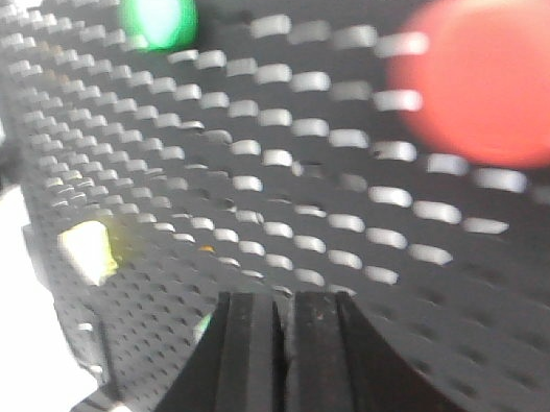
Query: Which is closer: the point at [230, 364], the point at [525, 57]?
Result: the point at [230, 364]
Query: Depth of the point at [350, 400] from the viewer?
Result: about 3.1 in
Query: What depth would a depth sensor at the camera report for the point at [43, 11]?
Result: about 11.4 in
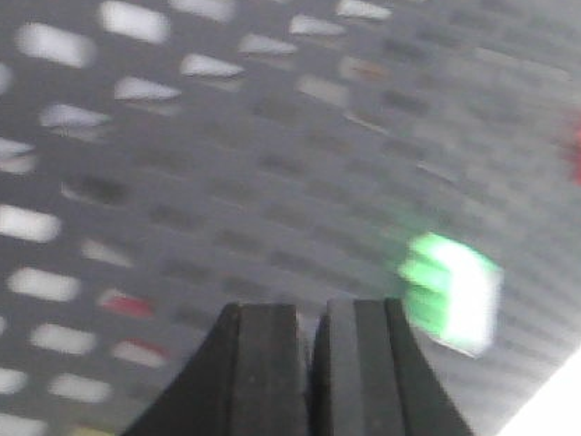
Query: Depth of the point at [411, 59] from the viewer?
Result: about 7.7 in
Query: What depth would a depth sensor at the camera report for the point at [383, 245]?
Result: about 8.6 in
